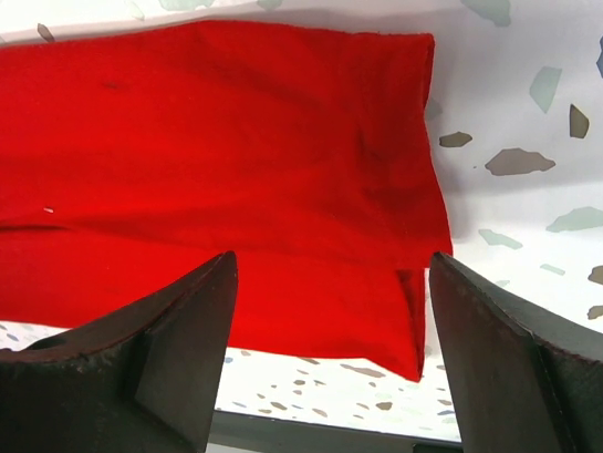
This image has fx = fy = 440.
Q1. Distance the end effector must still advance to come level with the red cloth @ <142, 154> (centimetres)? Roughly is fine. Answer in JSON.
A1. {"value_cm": 5}

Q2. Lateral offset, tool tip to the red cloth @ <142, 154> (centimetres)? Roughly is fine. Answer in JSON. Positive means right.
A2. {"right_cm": -8}

